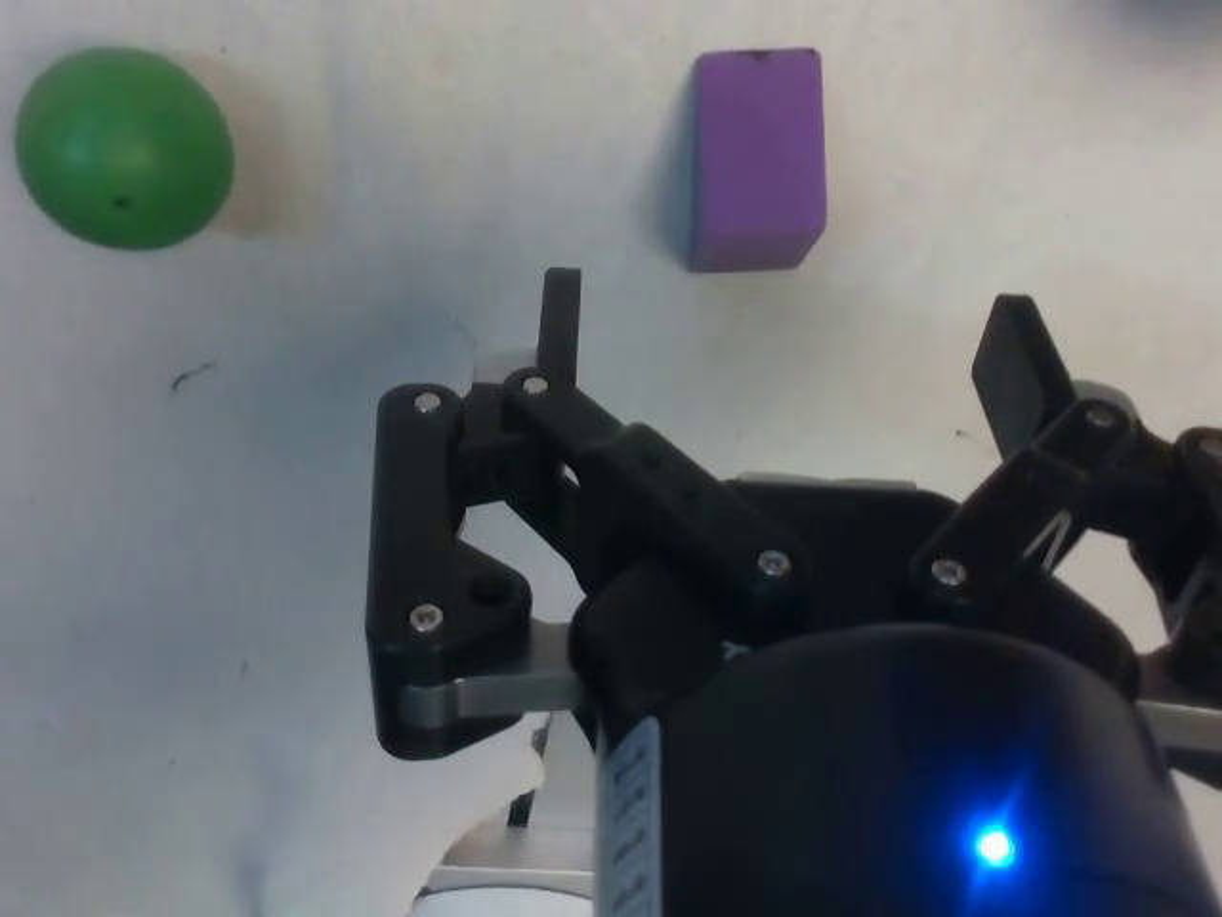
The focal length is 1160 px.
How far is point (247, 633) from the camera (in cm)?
39.3
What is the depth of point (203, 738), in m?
0.430
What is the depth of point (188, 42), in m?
0.263
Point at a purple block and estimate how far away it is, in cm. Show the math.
Pixel: (760, 163)
Edges: (758, 52), (758, 270)
Span in the image = 270 - 52 = 218 px
Real span ~ 5.3 cm
Distance from the camera = focal length * real span / span in the image = 1160 * 5.3 / 218 = 28.2 cm
